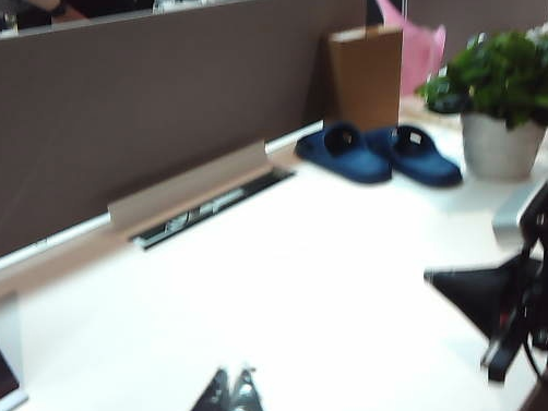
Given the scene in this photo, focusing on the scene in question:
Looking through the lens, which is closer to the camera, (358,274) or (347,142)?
(358,274)

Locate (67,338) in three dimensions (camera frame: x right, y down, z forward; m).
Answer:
(-0.257, 0.165, 0.629)

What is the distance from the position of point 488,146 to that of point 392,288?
1.268 ft

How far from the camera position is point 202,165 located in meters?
0.98

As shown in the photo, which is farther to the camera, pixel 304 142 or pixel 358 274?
pixel 304 142

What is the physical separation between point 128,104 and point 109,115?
37mm

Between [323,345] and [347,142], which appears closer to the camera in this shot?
[323,345]

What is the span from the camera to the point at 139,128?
0.86 metres

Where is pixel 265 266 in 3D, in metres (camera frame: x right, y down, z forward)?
(-0.012, 0.091, 0.737)

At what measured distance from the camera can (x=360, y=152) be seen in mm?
1019

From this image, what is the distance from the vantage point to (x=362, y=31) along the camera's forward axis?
1127 millimetres

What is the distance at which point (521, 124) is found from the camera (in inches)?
31.40

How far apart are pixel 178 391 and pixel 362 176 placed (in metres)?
0.56

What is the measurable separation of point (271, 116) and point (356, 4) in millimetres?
361

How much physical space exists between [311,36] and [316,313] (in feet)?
2.29

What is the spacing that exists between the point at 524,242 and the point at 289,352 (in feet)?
1.05

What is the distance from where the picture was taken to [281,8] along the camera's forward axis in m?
1.01

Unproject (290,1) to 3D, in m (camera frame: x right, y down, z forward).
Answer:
(0.035, -0.425, 1.021)

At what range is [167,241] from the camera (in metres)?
0.82

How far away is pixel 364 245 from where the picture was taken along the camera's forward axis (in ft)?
2.52

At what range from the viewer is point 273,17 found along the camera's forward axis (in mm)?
1003
